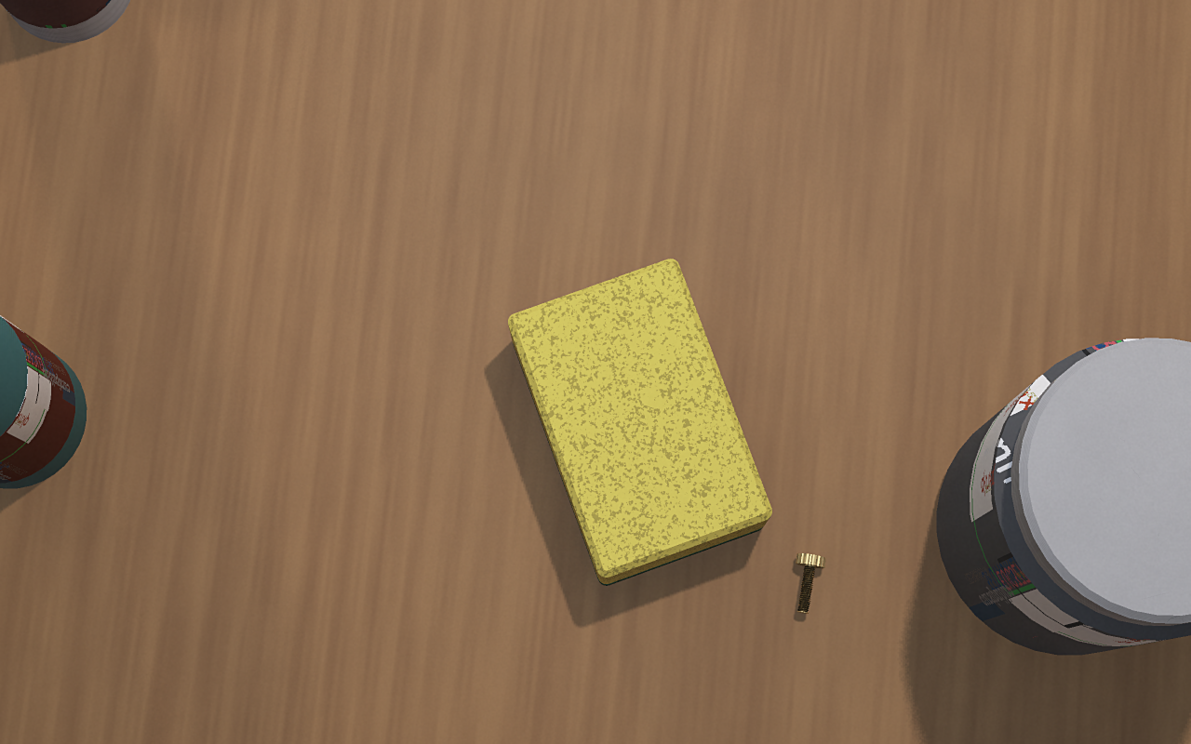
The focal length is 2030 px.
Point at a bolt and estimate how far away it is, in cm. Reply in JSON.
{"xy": [808, 577], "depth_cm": 66.1}
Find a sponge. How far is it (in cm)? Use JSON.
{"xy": [639, 421], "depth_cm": 64.0}
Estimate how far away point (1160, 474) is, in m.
0.55
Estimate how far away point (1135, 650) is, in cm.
66.2
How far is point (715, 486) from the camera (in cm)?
63.6
